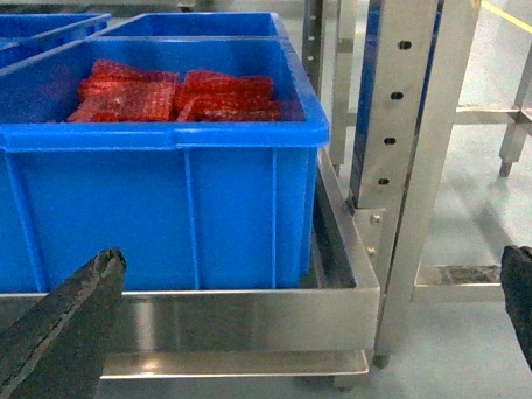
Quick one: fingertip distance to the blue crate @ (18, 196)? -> 12.8 inches, roughly.
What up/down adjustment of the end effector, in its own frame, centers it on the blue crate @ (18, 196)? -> The gripper should go 5.2 inches down.
